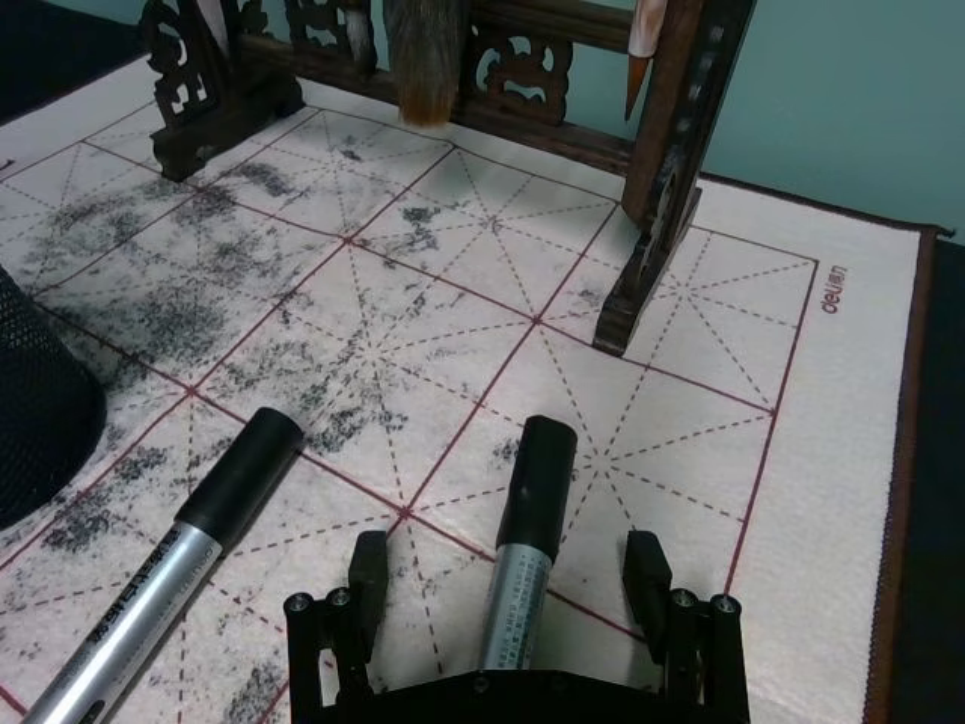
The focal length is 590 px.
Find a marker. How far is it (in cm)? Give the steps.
Pixel: (537, 468)
Edges: (496, 539), (557, 551)
Apparent span = √((557 - 496)² + (551 - 539)²) = 62 px
Real span ≈ 1.8 cm
Distance = focal length × real span / apparent span = 590 × 1.8 / 62 = 17.1 cm
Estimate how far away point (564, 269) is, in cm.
27.5
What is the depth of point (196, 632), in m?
0.174
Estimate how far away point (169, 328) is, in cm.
25.1
